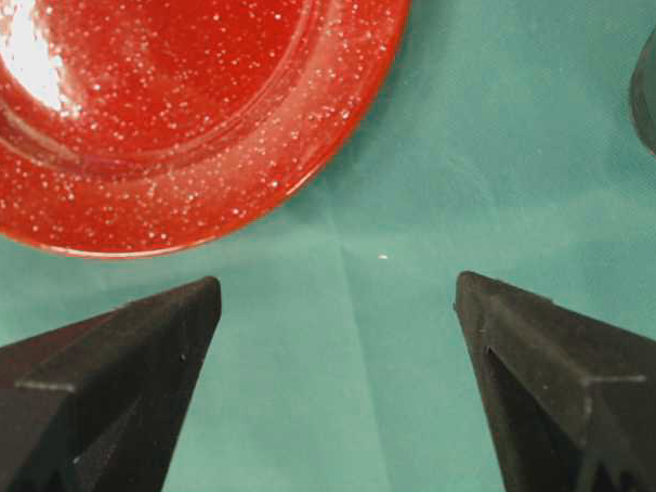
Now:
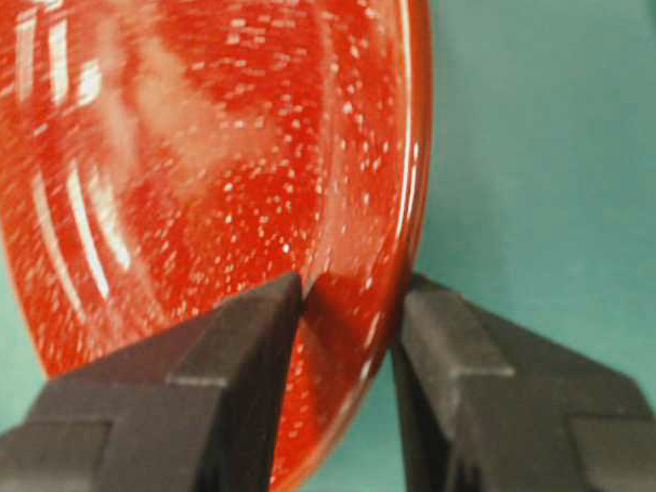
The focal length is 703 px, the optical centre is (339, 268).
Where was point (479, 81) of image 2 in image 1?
out of view
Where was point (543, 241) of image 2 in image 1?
out of view
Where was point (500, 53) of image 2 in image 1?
out of view
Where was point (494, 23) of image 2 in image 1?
out of view
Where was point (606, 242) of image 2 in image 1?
out of view
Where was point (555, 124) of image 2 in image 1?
out of view
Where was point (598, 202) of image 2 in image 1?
out of view
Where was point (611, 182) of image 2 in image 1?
out of view
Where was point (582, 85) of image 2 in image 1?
out of view
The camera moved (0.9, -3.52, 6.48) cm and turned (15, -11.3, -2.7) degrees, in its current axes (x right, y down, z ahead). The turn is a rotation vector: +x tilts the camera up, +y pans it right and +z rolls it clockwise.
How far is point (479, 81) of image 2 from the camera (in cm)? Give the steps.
Match in image 1: out of view, so can't triangulate
Estimated depth ≈ 24.5 cm
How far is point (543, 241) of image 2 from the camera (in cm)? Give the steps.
Match in image 1: out of view, so can't triangulate
Estimated depth ≈ 23.3 cm
